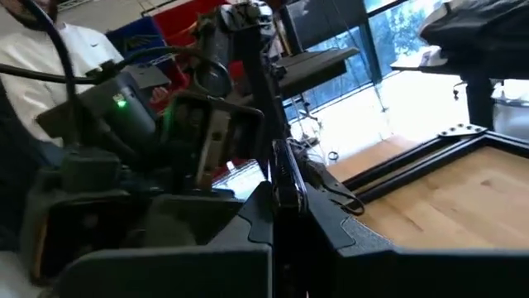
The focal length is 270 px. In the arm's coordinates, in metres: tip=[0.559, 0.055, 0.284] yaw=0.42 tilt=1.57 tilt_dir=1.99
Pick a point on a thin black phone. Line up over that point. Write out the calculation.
Thin black phone: at (284, 165)
Spot straight below the gripper: (291, 195)
Gap right in the picture ≈ 0.004 m
Gap up in the picture ≈ -0.015 m (as if seen from straight overhead; perspective puts the point's pixel above the landing spot)
Picture right, in the arm's axes = (cos(yaw), sin(yaw)) = (cos(0.42), sin(0.42)) = (0.913, 0.408)
Picture up, in the arm's axes = (-sin(yaw), cos(yaw)) = (-0.408, 0.913)
Move = gap right × picture right + gap up × picture up = 0.004 × (0.913, 0.408) + (-0.015) × (-0.408, 0.913) = (0.010, -0.012) m
Goal = tip + move = (0.559, 0.055) + (0.010, -0.012) = (0.569, 0.043) m
Length of the move = √(0.010² + (-0.012)²) = 0.016 m
Lined up before moving (within 0.02 m)? 0.016 < 0.02, so yes
